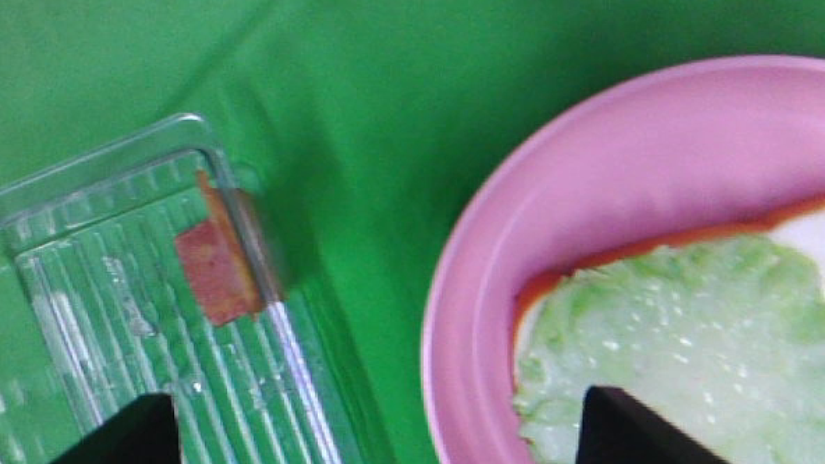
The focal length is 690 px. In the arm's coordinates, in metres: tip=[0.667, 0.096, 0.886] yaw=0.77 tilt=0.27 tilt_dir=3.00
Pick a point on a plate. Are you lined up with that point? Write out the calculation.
Plate: pixel (715, 141)
Going straight down, the gripper lands at: (428, 296)
Error right in the image ~ 0.095 m
Error up in the image ~ 0.055 m
Image right, in the arm's axes = (cos(yaw), sin(yaw)) = (cos(0.77), sin(0.77)) = (0.718, 0.696)
Image up, in the arm's axes = (-sin(yaw), cos(yaw)) = (-0.696, 0.718)
Move = error right * image right + error up * image up = 0.095 * (0.718, 0.696) + 0.055 * (-0.696, 0.718) = (0.030, 0.106) m
Goal = tip + move = (0.667, 0.096) + (0.030, 0.106) = (0.697, 0.202) m
Distance to move = sqrt(0.030**2 + 0.106**2) = 0.110 m
Lined up (within 0.02 m)? 0.110 >= 0.02, so no
